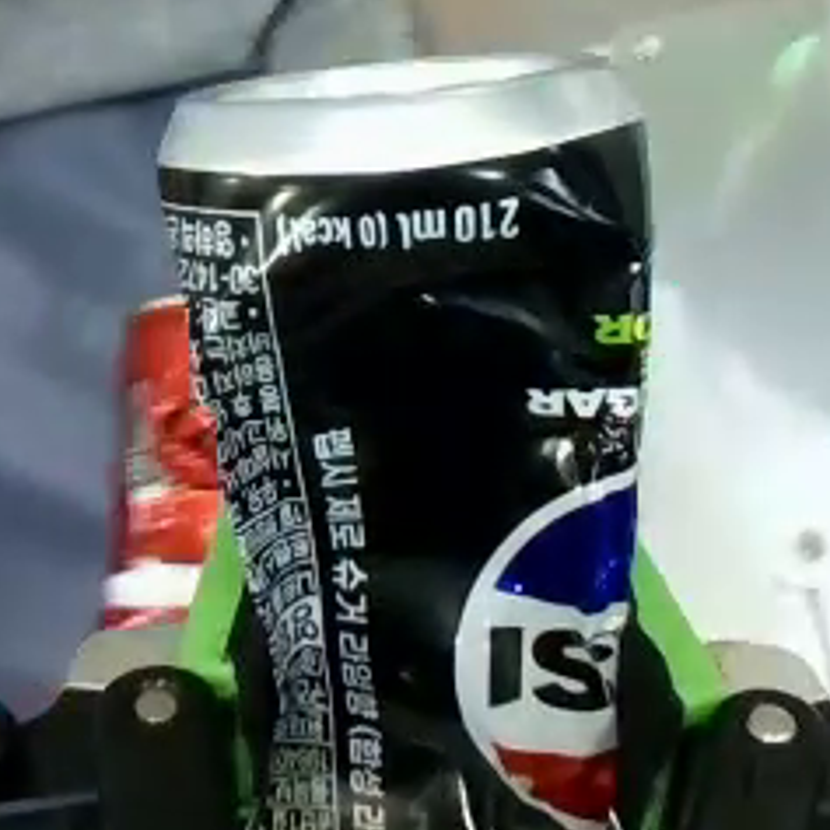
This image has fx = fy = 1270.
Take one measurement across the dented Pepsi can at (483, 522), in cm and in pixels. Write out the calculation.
Real size ≈ 4.0 cm
Opposite edges: (235, 542), (636, 511)
Size in pixels = √((636 − 235)² + (542 − 511)²) = 402 px
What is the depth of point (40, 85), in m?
0.368
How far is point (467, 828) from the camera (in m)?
0.126
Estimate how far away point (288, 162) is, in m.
0.110
